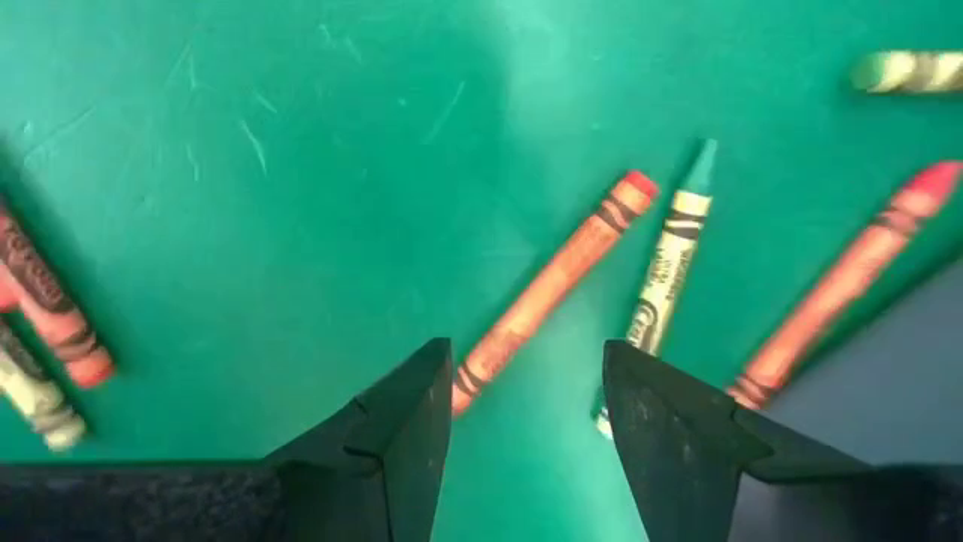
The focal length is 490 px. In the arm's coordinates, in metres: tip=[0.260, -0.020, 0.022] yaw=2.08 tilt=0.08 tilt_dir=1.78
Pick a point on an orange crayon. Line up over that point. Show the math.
Orange crayon: pixel (27, 283)
Spot straight below the gripper: (517, 314)
Offset right in the picture ≈ -0.117 m
Offset up in the picture ≈ 0.015 m
Picture right, in the arm's axes = (cos(yaw), sin(yaw)) = (cos(2.08), sin(2.08)) = (-0.487, 0.873)
Picture up, in the arm's axes = (-sin(yaw), cos(yaw)) = (-0.873, -0.487)
Move = offset right × picture right + offset up × picture up = -0.117 × (-0.487, 0.873) + 0.015 × (-0.873, -0.487) = (0.044, -0.109) m
Goal = tip + move = (0.260, -0.020) + (0.044, -0.109) = (0.304, -0.129) m
Distance to move = √(0.044² + (-0.109)²) = 0.118 m
Lined up before the move (within 0.02 m)? 0.118 ≥ 0.02, so no
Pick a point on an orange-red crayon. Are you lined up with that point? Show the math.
Orange-red crayon: pixel (918, 202)
Spot straight below the gripper: (517, 314)
Offset right in the picture ≈ 0.107 m
Offset up in the picture ≈ 0.029 m
Picture right, in the arm's axes = (cos(yaw), sin(yaw)) = (cos(2.08), sin(2.08)) = (-0.487, 0.873)
Picture up, in the arm's axes = (-sin(yaw), cos(yaw)) = (-0.873, -0.487)
Move = offset right × picture right + offset up × picture up = 0.107 × (-0.487, 0.873) + 0.029 × (-0.873, -0.487) = (-0.077, 0.079) m
Goal = tip + move = (0.260, -0.020) + (-0.077, 0.079) = (0.183, 0.059) m
Distance to move = √((-0.077)² + 0.079²) = 0.110 m
Lined up (within 0.02 m)? 0.110 ≥ 0.02, so no
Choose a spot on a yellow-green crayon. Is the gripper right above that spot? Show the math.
Yellow-green crayon: pixel (670, 262)
Spot straight below the gripper: (517, 314)
Offset right in the picture ≈ 0.042 m
Offset up in the picture ≈ 0.013 m
Picture right, in the arm's axes = (cos(yaw), sin(yaw)) = (cos(2.08), sin(2.08)) = (-0.487, 0.873)
Picture up, in the arm's axes = (-sin(yaw), cos(yaw)) = (-0.873, -0.487)
Move = offset right × picture right + offset up × picture up = 0.042 × (-0.487, 0.873) + 0.013 × (-0.873, -0.487) = (-0.032, 0.030) m
Goal = tip + move = (0.260, -0.020) + (-0.032, 0.030) = (0.228, 0.010) m
Distance to move = √((-0.032)² + 0.030²) = 0.044 m
Lined up (within 0.02 m)? 0.044 ≥ 0.02, so no
